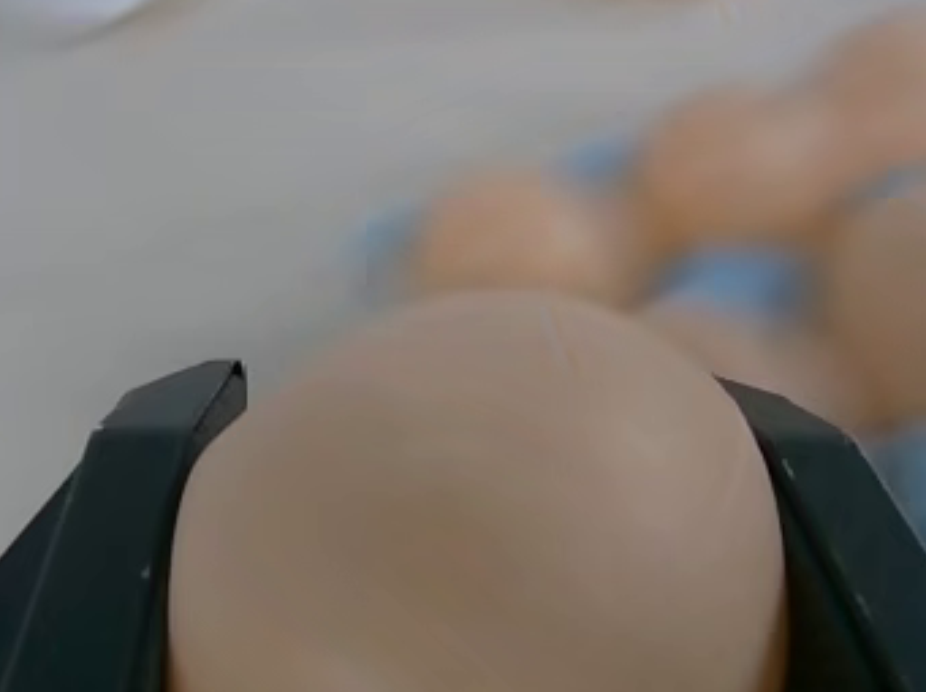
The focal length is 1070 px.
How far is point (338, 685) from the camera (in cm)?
6.1
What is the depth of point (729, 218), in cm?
18.0
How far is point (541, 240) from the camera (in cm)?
16.8
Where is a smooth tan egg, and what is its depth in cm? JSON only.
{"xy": [479, 584], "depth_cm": 6.2}
